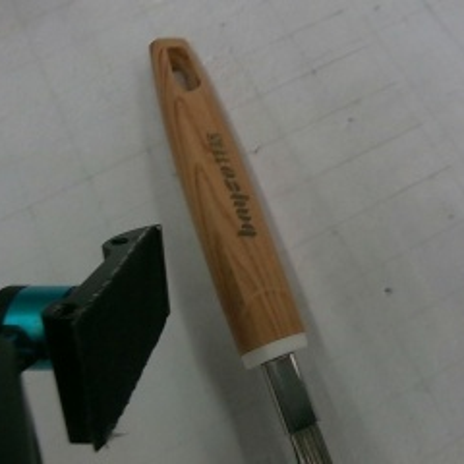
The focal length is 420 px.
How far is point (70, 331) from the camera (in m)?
0.062
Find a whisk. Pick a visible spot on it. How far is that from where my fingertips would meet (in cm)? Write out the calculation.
Where the fingertips would meet: at (309, 256), depth ≈ 11.2 cm
Whisk: at (229, 207), depth ≈ 12.7 cm
Ahead = object depth - fingertip depth = 12.7 - 11.2 = 1.5 cm
Right of the fingertips ≈ -2.3 cm
Down from the fingertips ≈ -1.4 cm
Total distance = sqrt(ahead^2 + right^2 + down^2) = sqrt(1.5^2 + (-2.3)^2 + (-1.4)^2) = 3.1 cm
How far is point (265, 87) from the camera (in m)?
0.162
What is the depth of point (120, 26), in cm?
17.1
